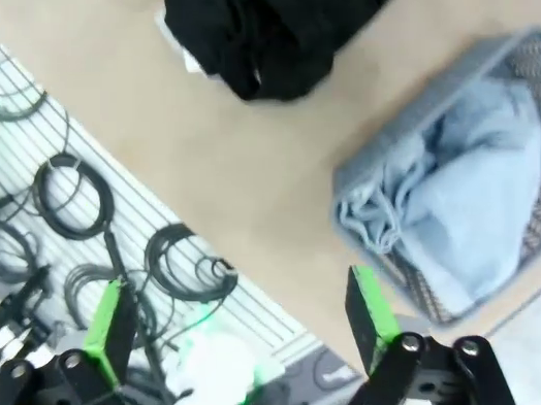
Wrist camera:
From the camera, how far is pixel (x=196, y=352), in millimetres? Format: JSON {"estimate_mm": 699}
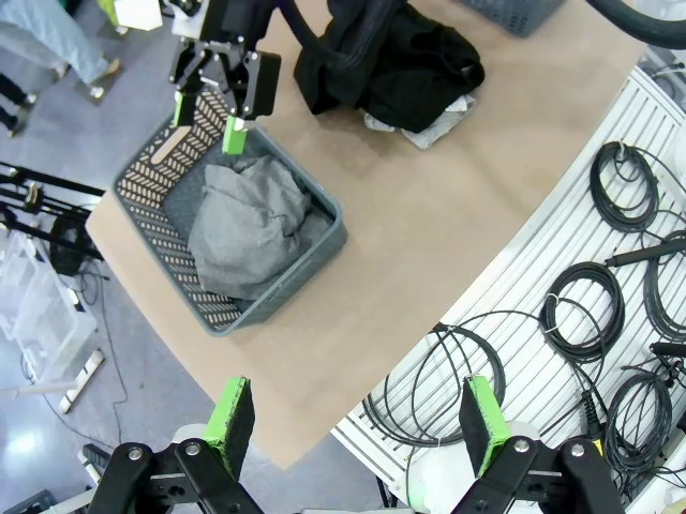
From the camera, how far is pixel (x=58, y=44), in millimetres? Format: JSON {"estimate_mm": 1349}
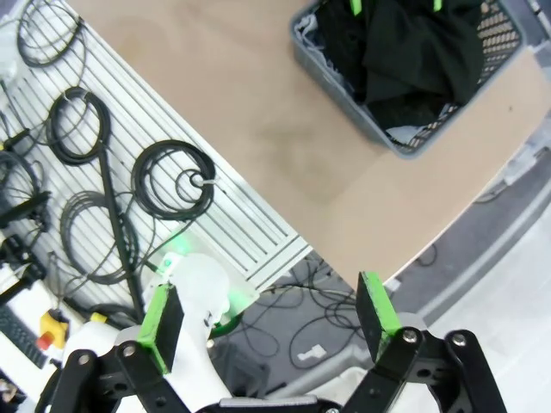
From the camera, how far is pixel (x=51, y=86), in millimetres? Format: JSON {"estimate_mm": 567}
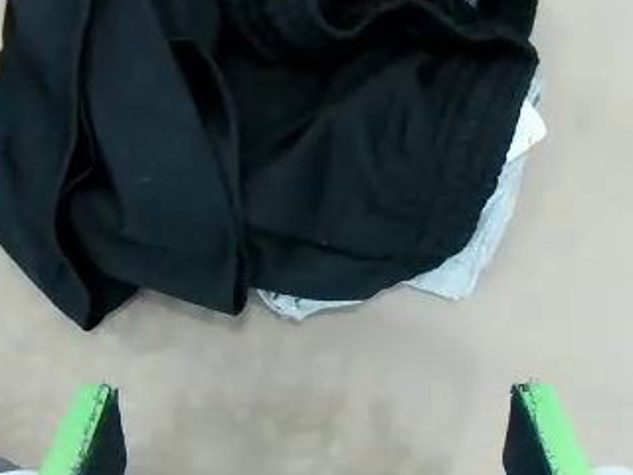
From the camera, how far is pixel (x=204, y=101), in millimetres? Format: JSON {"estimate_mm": 270}
